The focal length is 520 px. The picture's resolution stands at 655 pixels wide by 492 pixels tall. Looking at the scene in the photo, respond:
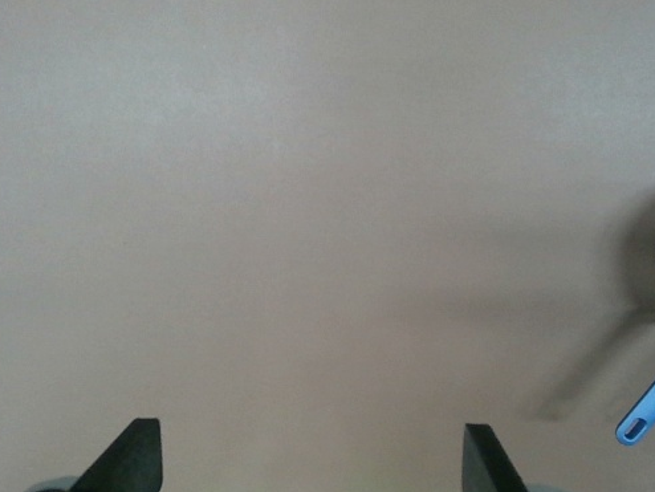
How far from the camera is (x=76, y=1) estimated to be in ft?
1.967

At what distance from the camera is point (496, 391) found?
0.659 metres

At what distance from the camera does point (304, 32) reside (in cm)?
59.3

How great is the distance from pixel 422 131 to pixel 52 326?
530mm

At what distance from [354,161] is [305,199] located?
75 millimetres

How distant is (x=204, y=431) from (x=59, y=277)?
10.83 inches

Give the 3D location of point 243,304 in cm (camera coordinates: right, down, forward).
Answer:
(-10.6, 7.4, 65.4)

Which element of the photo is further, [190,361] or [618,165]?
[190,361]

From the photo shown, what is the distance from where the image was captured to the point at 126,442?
13.3cm

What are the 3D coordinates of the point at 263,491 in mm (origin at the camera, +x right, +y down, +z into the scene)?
(-89, 339, 702)

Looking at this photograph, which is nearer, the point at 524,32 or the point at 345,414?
the point at 524,32

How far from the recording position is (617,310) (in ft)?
2.075

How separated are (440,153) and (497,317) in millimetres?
219

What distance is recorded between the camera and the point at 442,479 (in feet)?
2.250

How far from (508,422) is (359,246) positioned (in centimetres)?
31.0

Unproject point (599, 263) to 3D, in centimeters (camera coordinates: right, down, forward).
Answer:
(33.8, 2.1, 62.3)

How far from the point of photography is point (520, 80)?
591 mm

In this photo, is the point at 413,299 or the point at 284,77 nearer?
the point at 284,77

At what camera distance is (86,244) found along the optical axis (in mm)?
650

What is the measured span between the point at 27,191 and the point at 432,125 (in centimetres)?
50.0

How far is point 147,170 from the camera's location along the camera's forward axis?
0.630 metres
